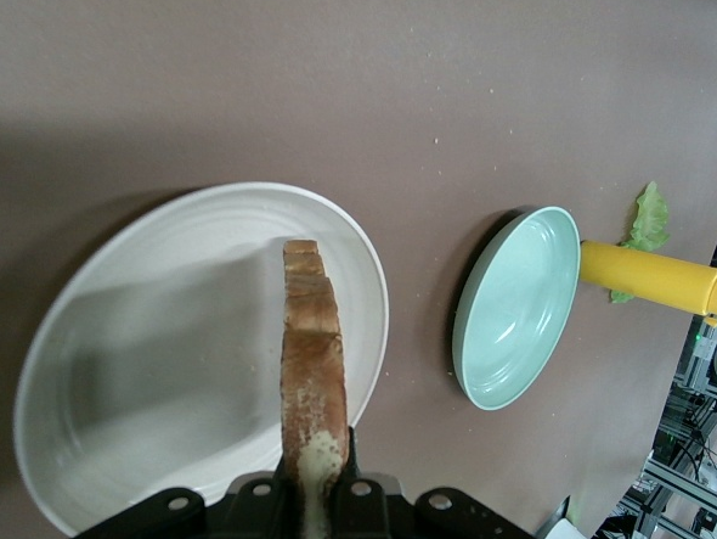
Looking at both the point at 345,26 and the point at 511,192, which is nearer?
the point at 345,26

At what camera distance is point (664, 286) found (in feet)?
1.61

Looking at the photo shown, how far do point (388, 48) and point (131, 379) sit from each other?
0.23 metres

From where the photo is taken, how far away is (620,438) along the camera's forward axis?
1018 mm

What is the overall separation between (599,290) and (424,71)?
47.8cm

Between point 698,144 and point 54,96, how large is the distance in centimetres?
93.5

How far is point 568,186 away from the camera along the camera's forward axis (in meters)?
0.49

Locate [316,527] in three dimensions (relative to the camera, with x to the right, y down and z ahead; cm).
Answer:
(-1.0, 6.3, 11.3)

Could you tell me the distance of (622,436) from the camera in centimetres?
102.0

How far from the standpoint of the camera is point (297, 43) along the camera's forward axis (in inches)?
9.44

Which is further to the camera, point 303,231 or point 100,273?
point 303,231

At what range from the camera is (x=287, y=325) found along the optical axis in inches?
5.39

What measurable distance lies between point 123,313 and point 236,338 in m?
0.07

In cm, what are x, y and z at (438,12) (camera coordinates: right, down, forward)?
(5.1, -16.3, 30.0)

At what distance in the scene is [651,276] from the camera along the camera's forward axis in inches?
19.54

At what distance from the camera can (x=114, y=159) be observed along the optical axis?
0.20 m

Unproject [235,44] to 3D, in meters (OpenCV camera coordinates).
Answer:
(-0.058, -0.105, 0.219)

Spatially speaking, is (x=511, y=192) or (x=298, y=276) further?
(x=511, y=192)

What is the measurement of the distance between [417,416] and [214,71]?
0.32m

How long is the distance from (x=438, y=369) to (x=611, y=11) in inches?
15.08

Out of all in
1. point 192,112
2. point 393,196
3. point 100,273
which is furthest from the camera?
point 393,196

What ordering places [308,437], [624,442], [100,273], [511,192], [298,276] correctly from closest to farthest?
[308,437], [298,276], [100,273], [511,192], [624,442]

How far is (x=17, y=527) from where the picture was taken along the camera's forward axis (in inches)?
8.25
